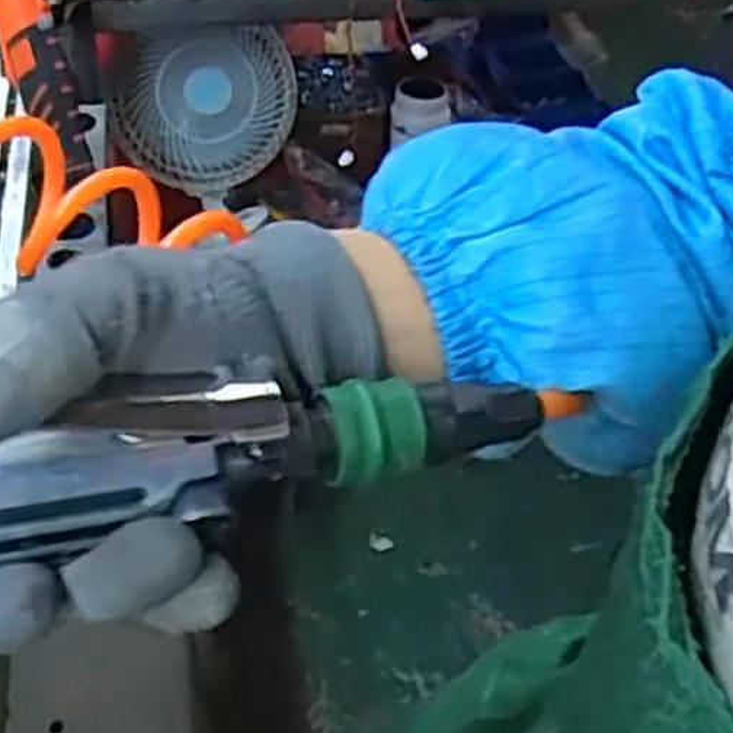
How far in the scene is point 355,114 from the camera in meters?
1.447

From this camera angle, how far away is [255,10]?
971mm

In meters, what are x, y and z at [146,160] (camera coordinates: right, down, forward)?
(-0.241, -0.227, 1.119)

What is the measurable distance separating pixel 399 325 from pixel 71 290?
0.362 feet

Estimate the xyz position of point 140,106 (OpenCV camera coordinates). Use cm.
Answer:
(-24.0, -27.7, 107.8)

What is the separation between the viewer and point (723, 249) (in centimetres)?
32.9

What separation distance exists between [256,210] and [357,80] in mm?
333

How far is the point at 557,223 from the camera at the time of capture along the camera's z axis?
1.011ft

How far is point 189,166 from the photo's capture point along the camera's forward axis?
114.4 centimetres

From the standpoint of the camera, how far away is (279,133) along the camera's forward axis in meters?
1.175

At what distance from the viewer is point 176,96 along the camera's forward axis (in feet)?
3.578

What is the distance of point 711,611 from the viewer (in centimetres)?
25.0

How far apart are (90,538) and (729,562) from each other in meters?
0.141

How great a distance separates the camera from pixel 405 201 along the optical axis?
330 millimetres

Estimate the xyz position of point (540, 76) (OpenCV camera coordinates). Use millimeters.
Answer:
(247, -421, 1498)

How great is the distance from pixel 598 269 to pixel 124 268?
0.458 feet
